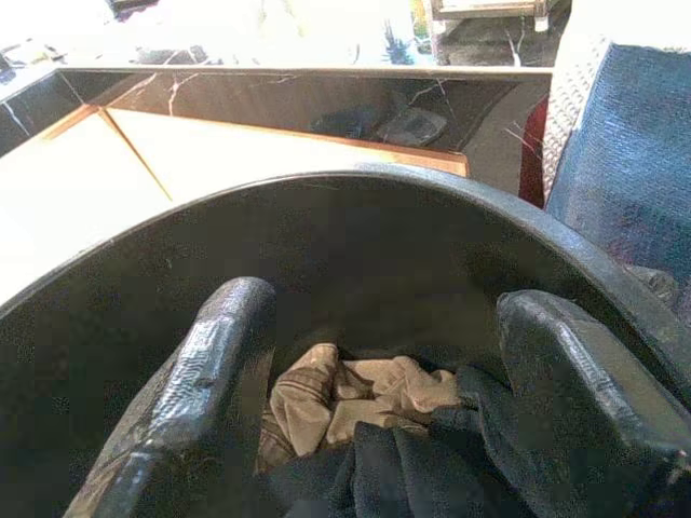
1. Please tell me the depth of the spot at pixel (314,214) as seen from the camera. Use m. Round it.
Depth: 0.22 meters.
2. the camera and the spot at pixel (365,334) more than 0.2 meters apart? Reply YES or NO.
YES
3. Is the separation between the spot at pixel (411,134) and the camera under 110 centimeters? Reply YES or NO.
YES
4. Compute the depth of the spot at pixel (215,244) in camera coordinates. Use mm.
That's 243 millimeters.
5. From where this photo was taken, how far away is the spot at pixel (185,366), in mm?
It's 65 millimeters away.
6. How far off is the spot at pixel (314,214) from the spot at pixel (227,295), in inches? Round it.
That's roughly 6 inches.
